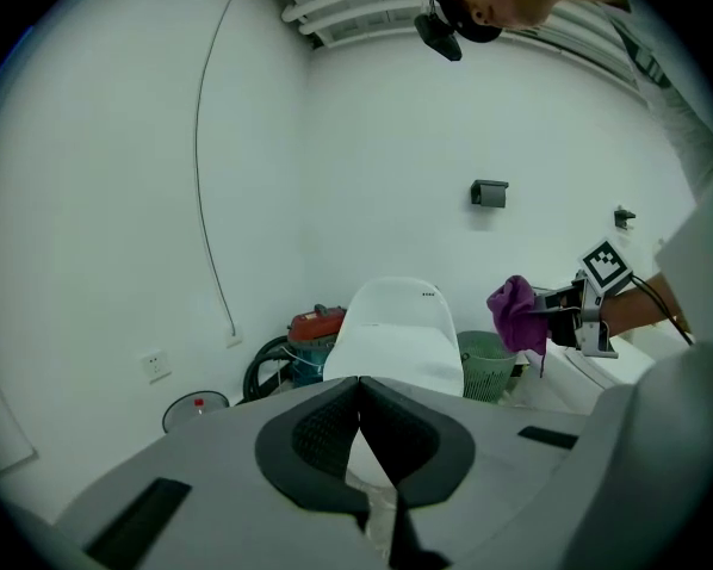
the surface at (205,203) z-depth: 529 millimeters.
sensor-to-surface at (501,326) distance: 272 millimeters.
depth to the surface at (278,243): 948 millimeters.
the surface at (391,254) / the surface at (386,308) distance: 421 millimeters.
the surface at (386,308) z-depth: 712 millimeters.
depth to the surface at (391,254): 1024 millimeters.
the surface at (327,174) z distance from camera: 1059 millimeters.
